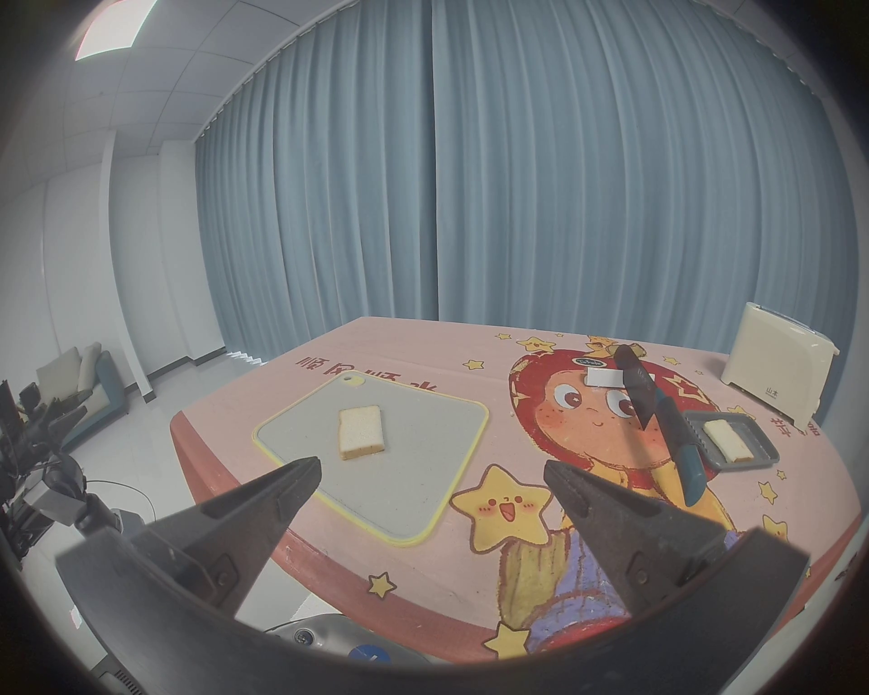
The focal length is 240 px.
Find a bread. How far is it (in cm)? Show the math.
Location: (360, 430)
Opposite edges: (338, 435), (382, 429)
Span in the image = √((382 - 338)² + (435 - 429)²) = 44 px
Physical span ≈ 4.9 cm
Depth = focal length × physical span / span in the image = 240 × 4.9 / 44 = 26.7 cm
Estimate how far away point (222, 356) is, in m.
2.495
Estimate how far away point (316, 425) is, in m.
0.269
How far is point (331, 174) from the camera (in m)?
1.094
